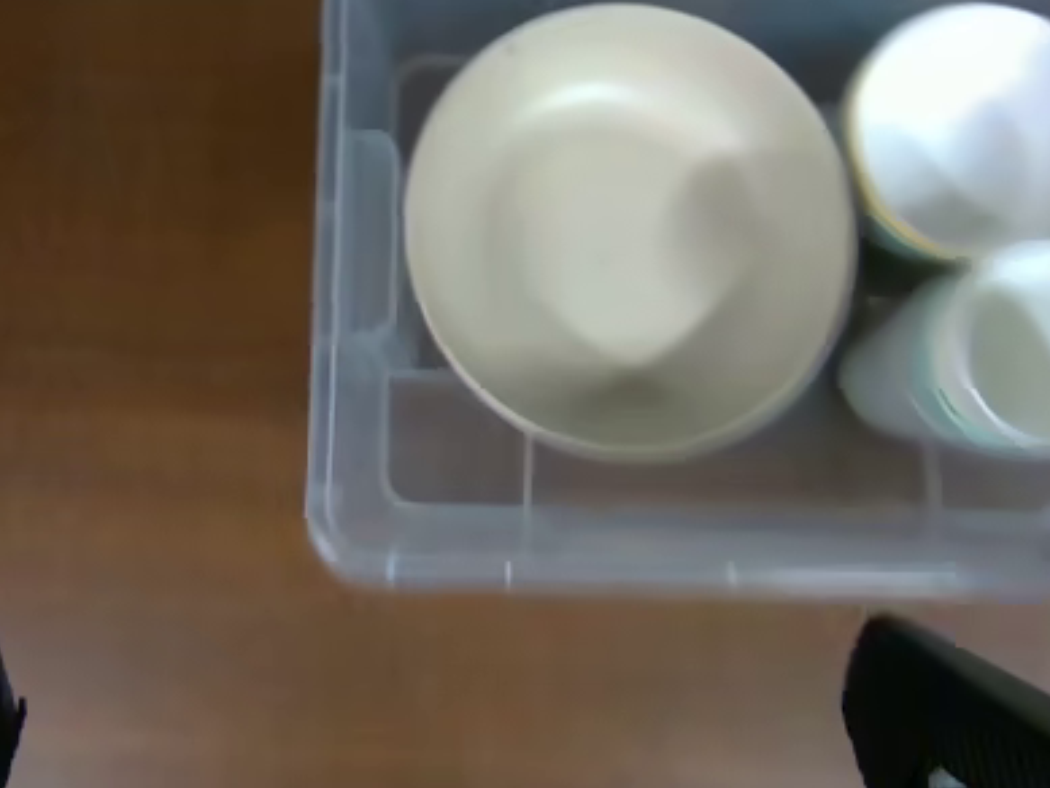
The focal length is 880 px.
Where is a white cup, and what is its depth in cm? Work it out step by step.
Location: (1016, 368)
Opposite edges: (999, 454), (1016, 247)
Size in the image = sqrt((1016 - 999)^2 + (454 - 247)^2) = 208 px
Physical size: about 7.9 cm
Depth = focal length * physical size / size in the image = 880 * 7.9 / 208 = 33.4 cm
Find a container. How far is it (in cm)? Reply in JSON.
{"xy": [830, 508], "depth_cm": 44.7}
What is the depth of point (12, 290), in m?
0.47
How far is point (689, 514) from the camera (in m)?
0.45
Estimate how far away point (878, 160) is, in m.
0.43
